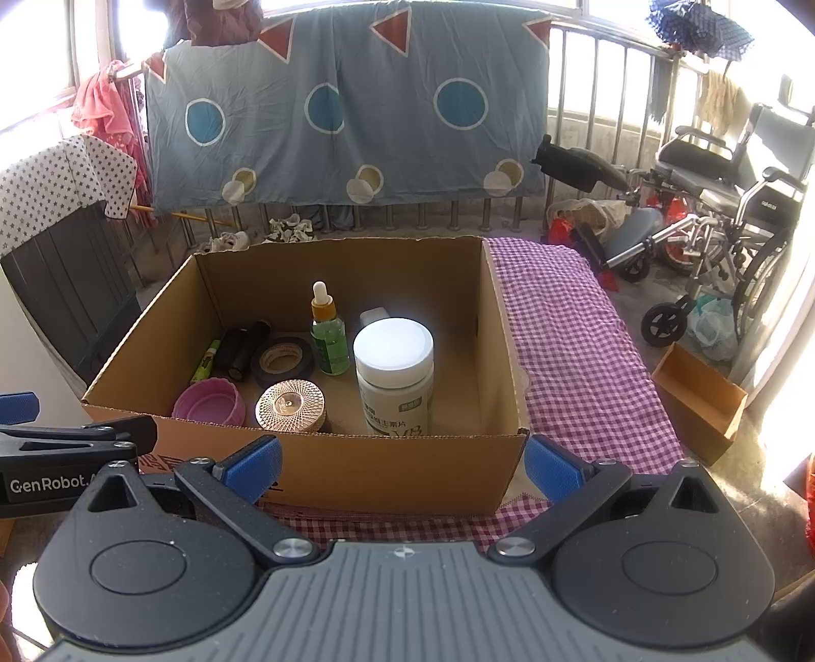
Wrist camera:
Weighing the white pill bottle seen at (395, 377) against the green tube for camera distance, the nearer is the white pill bottle.
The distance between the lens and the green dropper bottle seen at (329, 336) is three hundred thirty-two millimetres.
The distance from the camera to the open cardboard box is two hundred five millimetres.
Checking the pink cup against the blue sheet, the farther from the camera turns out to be the blue sheet.
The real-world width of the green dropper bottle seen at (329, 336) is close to thirty millimetres.
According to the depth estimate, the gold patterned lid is two hundred eighty-four millimetres from the camera.
